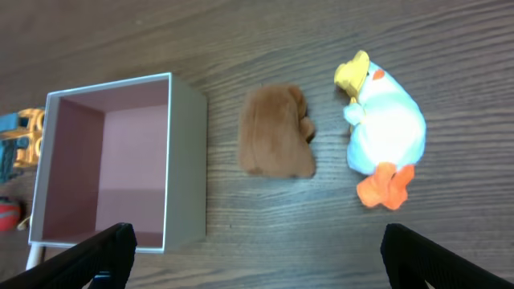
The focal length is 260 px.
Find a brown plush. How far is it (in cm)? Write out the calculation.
Location: (275, 127)
Endpoints: (277, 84), (277, 177)
Apparent size = 177 − 84 = 93 px
Physical size ≈ 9.5 cm
Distance from the camera = focal length × physical size ÷ apparent size = 260 × 9.5 ÷ 93 = 26.6 cm
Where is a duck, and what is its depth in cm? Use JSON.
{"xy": [382, 115], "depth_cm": 23.8}
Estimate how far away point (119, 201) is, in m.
0.387
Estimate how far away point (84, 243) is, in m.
0.075
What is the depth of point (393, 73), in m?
0.308
